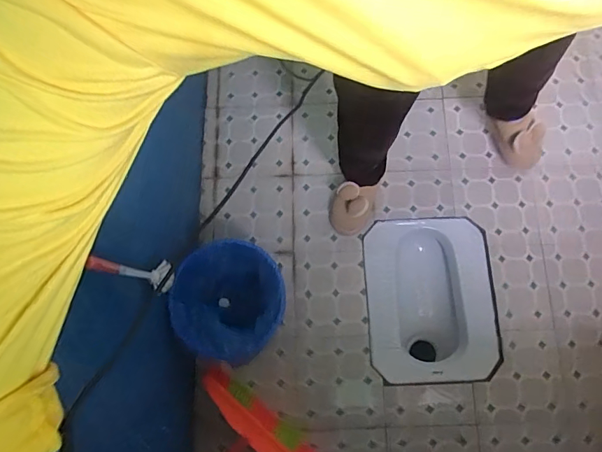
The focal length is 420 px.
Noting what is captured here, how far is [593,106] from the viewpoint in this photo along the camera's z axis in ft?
4.032

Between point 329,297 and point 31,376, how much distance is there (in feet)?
3.102

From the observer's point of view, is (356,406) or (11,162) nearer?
(11,162)

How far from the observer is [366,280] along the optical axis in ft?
3.886

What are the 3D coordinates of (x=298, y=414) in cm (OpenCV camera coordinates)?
(-0.6, 50.1, 112.0)

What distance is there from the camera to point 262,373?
1.151 m

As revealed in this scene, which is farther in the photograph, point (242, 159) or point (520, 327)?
point (242, 159)

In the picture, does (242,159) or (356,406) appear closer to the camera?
(356,406)

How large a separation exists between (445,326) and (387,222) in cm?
36.0

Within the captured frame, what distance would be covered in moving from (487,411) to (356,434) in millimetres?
351

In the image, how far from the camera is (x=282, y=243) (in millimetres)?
1238

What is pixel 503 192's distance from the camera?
1199 millimetres

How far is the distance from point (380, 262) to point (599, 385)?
0.641 meters

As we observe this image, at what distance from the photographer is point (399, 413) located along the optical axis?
1.100 meters

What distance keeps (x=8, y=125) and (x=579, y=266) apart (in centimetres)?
131.2

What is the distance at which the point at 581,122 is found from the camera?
1225 mm

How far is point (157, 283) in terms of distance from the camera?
868 millimetres

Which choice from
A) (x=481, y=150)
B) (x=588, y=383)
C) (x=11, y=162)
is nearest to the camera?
(x=11, y=162)

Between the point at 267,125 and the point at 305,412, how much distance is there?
0.849 m

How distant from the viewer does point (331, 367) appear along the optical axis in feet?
3.753

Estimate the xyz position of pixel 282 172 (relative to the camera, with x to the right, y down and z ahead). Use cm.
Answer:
(-5.3, -16.3, 128.2)

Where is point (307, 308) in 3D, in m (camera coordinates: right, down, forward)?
(0.022, 0.233, 1.195)

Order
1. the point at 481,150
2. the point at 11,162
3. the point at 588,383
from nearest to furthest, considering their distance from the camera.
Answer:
the point at 11,162
the point at 588,383
the point at 481,150
